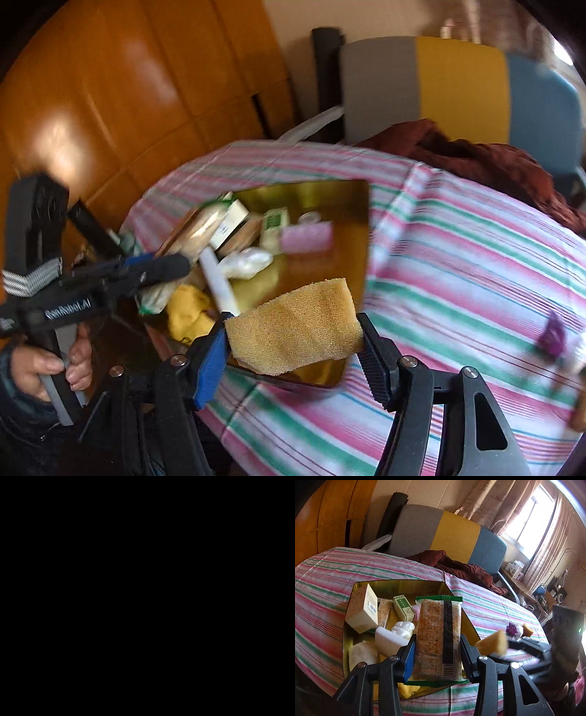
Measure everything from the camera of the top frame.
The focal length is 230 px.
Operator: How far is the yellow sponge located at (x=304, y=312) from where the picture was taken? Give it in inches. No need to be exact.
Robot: 4
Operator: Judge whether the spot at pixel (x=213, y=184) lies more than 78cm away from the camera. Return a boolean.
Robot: False
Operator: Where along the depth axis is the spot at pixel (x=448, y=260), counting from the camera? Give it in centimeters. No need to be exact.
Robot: 24
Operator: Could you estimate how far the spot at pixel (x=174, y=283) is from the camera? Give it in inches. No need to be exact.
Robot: 7
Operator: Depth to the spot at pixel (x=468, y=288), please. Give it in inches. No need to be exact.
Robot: 8
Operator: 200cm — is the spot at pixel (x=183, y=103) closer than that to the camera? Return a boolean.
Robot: True
